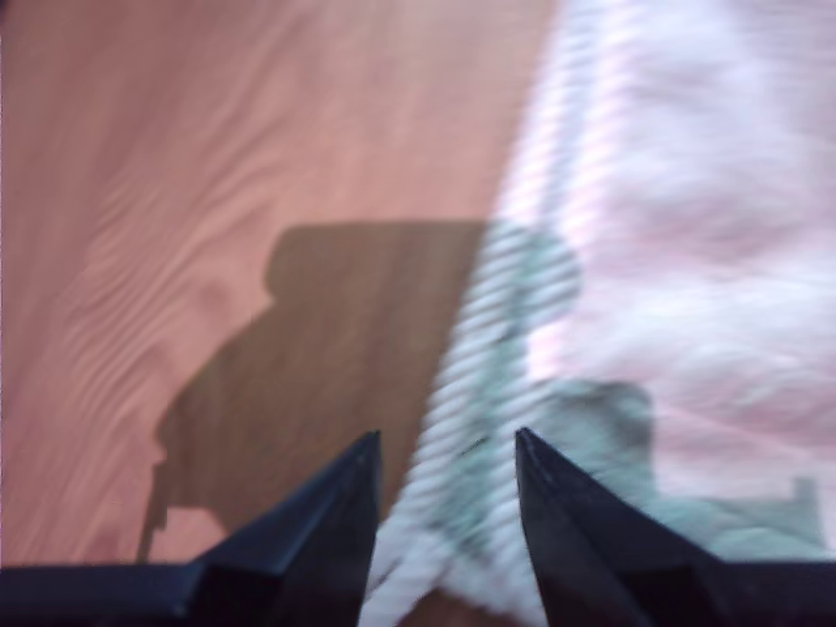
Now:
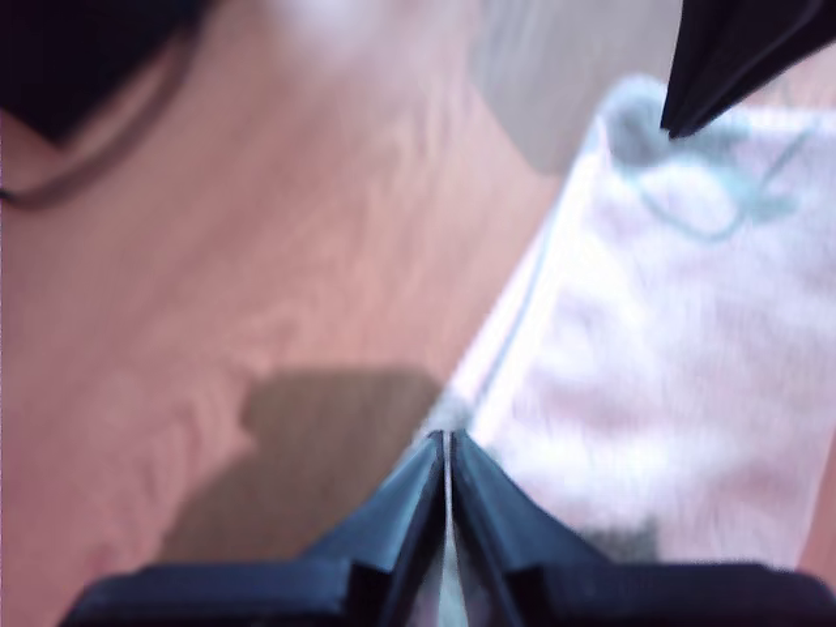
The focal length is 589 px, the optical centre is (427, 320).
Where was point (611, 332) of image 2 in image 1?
[719, 110]
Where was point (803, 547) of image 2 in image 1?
out of view
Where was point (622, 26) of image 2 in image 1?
out of view
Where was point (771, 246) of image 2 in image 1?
out of view
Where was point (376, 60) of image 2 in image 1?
out of view
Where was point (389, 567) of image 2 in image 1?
on the gripper
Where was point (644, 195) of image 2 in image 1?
out of view
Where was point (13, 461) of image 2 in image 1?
out of view
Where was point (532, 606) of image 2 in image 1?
on the gripper
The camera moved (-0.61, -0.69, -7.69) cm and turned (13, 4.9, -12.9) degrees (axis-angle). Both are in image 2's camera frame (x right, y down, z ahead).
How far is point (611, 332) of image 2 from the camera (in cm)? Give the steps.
In image 1: (719, 110)
Lens distortion: small
Corrected for the turn = (719, 110) rotated by (-13, -4.9, 12.9) degrees = (670, 314)
Parallax in x = 670 - 611 = 59 px
Pixels from centre = 670 - 427 = 243 px
Depth = (focal length · move right - pixels from centre · move ahead) / parallax = (589 · (-0.61) - 243 · (-7.69)) / 59 = (-359.29 - (-1868.67)) / 59 = 1509.38 / 59 = 25.6 cm
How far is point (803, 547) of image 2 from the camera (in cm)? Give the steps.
In image 1: out of view, so can't triangulate
Estimated depth ≈ 22.6 cm
